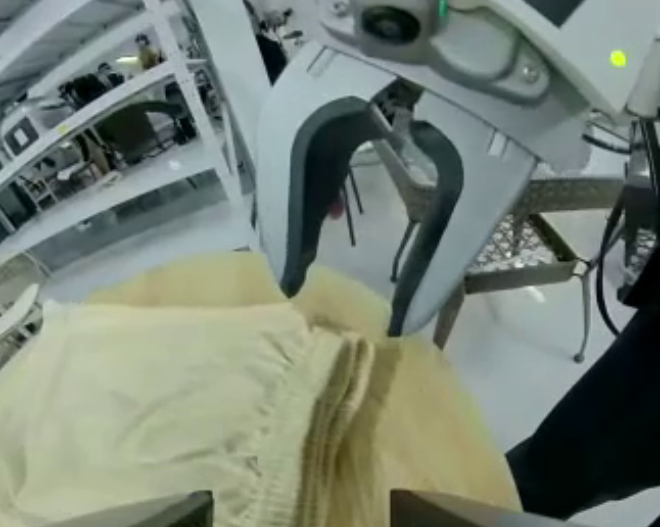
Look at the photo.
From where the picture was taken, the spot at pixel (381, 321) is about 23.2 centimeters away.
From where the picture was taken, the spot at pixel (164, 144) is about 202.1 centimeters away.
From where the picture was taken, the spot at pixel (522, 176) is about 10.6 centimeters away.
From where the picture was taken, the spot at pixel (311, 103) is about 11.9 centimeters away.
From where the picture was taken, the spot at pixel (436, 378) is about 18.8 centimeters away.
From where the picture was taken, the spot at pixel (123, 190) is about 139.0 centimeters away.
